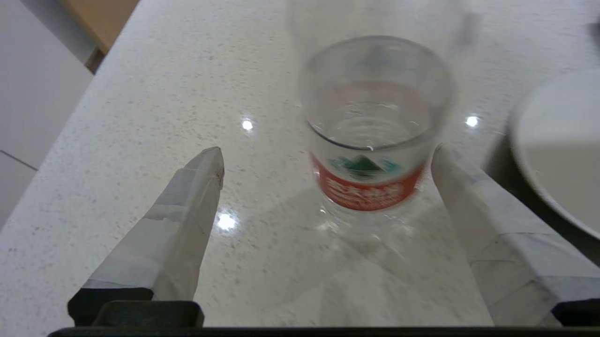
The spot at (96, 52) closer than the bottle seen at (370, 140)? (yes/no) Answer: no
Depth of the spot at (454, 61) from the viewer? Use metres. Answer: 0.286 metres
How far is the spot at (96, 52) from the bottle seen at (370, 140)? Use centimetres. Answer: 190.2 centimetres
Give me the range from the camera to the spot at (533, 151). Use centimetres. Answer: 13.5 centimetres
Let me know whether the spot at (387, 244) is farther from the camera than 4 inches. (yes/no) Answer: yes
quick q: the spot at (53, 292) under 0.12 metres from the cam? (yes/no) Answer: no
